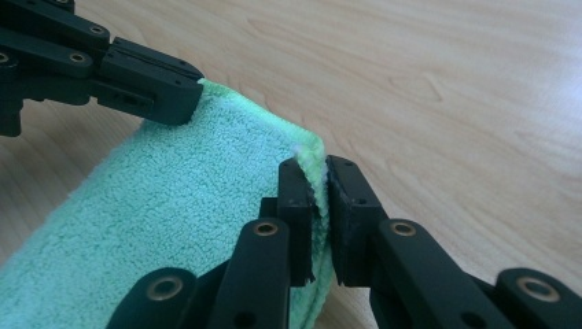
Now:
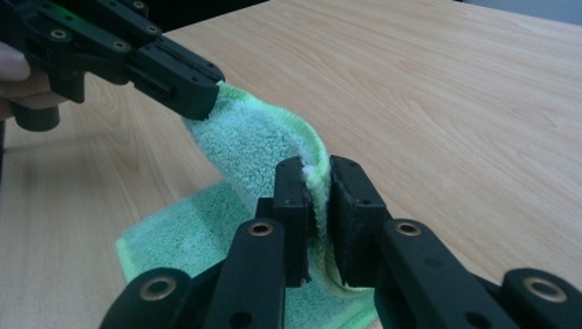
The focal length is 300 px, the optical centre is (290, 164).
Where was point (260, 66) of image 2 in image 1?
hidden
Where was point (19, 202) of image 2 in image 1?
out of view
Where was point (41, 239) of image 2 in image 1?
out of view
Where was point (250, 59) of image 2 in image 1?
hidden
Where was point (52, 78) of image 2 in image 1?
out of view
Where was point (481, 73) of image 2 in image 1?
[352, 20]
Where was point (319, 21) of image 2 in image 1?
out of view
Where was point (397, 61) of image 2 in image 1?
[245, 19]
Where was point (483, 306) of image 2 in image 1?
on the gripper
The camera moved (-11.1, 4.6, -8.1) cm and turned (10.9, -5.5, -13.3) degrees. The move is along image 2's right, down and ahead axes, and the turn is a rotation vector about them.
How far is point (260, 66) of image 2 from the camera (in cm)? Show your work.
Match in image 1: hidden, so can't triangulate
Estimated depth ≈ 35.6 cm
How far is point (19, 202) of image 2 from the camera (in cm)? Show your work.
Match in image 1: out of view, so can't triangulate
Estimated depth ≈ 23.0 cm
